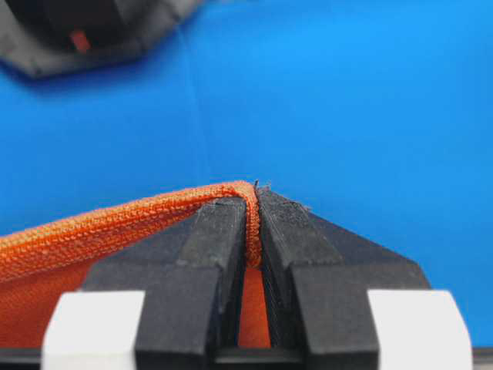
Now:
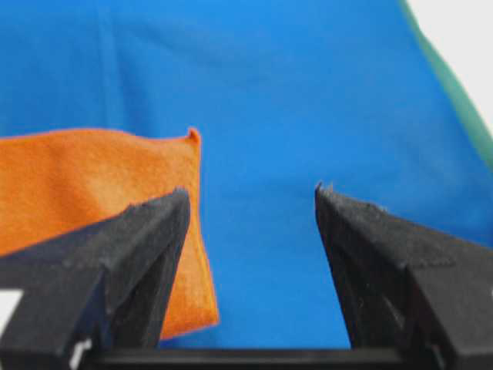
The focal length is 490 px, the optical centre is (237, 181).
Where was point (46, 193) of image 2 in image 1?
out of view
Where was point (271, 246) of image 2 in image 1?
out of view
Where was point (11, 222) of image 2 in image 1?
out of view
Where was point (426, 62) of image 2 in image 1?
out of view
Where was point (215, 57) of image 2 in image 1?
hidden
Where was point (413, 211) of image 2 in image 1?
out of view
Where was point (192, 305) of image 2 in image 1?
out of view
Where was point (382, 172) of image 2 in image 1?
out of view
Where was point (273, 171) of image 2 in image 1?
out of view
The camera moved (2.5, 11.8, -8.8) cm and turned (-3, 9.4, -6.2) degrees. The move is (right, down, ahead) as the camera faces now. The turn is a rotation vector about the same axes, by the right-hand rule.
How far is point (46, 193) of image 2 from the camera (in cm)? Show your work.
Match in image 1: out of view, so can't triangulate
Depth by eye ≈ 29.4 cm
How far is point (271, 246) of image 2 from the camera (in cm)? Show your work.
Match in image 1: out of view, so can't triangulate
Depth by eye ≈ 31.1 cm
